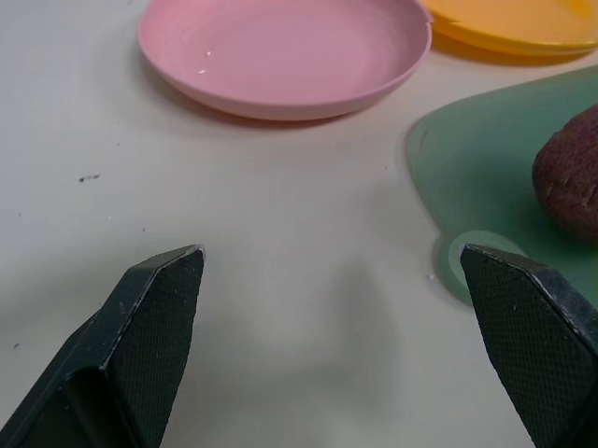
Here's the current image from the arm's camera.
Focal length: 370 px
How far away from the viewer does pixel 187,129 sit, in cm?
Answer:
roughly 21.4 centimetres
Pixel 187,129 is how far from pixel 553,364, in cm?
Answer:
roughly 20.2 centimetres
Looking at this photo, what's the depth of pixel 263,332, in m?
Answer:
roughly 0.137 metres
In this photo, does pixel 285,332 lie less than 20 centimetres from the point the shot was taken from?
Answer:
yes
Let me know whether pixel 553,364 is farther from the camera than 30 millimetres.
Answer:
yes
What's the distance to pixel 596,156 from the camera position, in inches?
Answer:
roughly 5.5 inches
